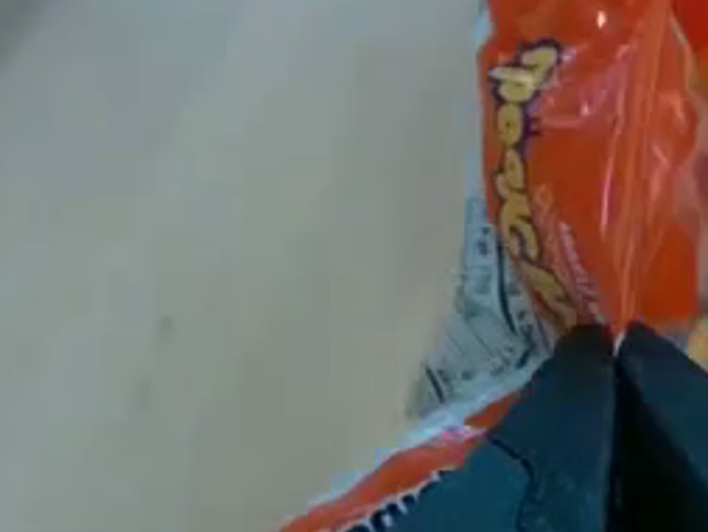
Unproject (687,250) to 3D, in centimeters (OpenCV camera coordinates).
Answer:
(4.4, -0.2, 11.3)

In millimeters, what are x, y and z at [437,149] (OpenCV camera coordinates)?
(27, -36, 283)

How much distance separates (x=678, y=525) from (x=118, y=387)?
0.609ft

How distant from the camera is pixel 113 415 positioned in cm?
23.5

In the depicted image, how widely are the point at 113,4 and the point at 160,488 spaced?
14.8 cm

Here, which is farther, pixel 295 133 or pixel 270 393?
pixel 295 133

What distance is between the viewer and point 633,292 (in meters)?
0.10

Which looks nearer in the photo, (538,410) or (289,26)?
(538,410)

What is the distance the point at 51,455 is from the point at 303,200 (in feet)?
0.30

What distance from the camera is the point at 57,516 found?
0.22 meters

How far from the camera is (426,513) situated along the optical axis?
0.06 meters

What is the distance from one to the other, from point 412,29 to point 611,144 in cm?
20.9

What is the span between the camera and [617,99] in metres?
0.10

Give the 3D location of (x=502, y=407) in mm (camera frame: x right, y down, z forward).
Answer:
(17, 16, 101)

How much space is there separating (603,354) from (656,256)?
22mm

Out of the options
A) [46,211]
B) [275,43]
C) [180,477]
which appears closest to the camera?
[180,477]

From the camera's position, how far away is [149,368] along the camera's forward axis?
24.1 centimetres

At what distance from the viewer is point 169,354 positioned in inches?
9.58

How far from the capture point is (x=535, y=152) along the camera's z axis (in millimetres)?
108

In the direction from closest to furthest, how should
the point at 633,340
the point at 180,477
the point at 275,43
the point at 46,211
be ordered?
the point at 633,340 → the point at 180,477 → the point at 46,211 → the point at 275,43

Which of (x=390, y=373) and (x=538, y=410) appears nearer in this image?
(x=538, y=410)

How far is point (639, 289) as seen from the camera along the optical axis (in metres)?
0.10

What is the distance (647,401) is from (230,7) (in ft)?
0.80
